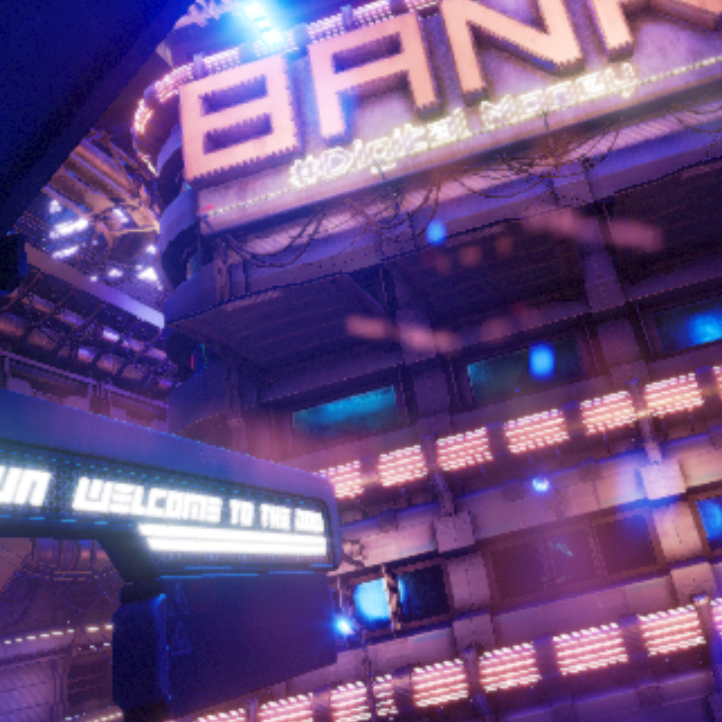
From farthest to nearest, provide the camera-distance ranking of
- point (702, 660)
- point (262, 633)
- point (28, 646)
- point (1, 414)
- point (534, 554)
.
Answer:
point (28, 646) → point (534, 554) → point (702, 660) → point (262, 633) → point (1, 414)

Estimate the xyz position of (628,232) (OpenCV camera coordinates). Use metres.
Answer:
(5.97, -2.85, 15.00)

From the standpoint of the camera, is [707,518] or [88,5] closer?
[88,5]

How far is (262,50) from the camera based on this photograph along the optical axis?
22.4 metres

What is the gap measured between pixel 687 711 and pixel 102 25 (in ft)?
53.1

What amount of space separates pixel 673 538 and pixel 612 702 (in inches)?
144

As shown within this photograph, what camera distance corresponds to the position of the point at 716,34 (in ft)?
55.9

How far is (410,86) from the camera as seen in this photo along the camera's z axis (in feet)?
62.7

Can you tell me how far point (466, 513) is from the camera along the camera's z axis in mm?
17315

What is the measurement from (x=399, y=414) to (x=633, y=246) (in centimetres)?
743

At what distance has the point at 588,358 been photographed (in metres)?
17.8

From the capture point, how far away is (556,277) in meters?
17.3

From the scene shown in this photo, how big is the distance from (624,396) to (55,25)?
14.2 m

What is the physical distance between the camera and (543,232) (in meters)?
15.0

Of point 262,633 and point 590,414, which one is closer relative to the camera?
point 262,633

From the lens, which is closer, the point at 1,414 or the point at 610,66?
the point at 1,414

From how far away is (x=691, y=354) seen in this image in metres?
16.4

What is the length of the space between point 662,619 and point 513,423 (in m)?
5.14

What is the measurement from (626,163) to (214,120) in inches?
462

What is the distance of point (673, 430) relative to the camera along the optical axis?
16.3m

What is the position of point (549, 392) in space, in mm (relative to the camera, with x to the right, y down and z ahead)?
(4753, 744, 17428)

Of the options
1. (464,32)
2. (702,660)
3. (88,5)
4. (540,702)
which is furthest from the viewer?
(464,32)

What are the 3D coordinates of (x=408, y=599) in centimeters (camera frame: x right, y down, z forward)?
(132, 568, 1817)
